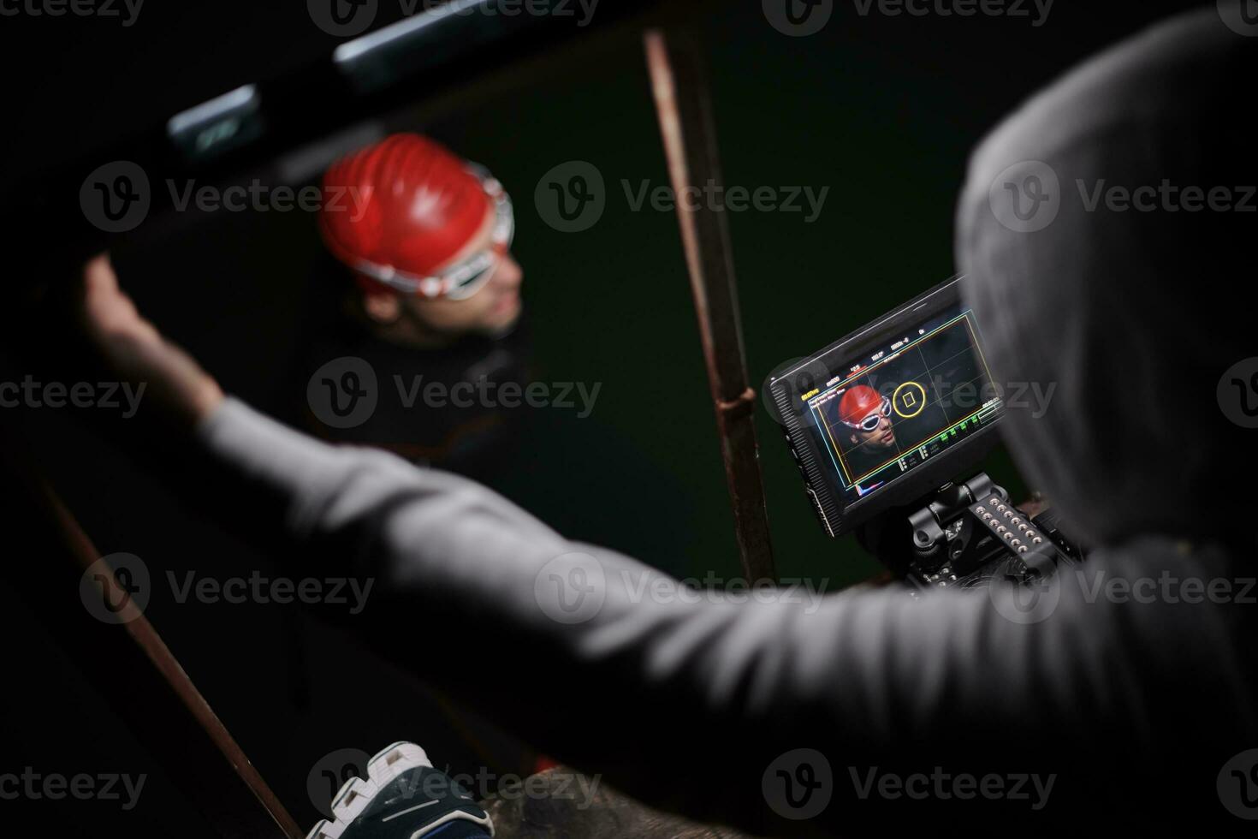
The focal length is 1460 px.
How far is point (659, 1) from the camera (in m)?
0.478
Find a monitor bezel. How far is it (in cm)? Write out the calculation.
Pixel: (811, 452)
Edge pixels: (834, 535), (945, 281)
Span in the image = √((945 − 834)² + (535 − 281)²) = 277 px
True span ≈ 17.8 cm
Distance = focal length × true span / span in the image = 1460 × 17.8 / 277 = 93.8 cm
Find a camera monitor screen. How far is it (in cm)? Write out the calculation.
Pixel: (888, 409)
Edge pixels: (808, 490), (974, 324)
Span in the image = √((974 − 808)² + (490 − 324)²) = 235 px
True span ≈ 15.2 cm
Distance = focal length × true span / span in the image = 1460 × 15.2 / 235 = 94.4 cm
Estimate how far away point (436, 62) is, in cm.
47.5
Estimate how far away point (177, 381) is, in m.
0.487
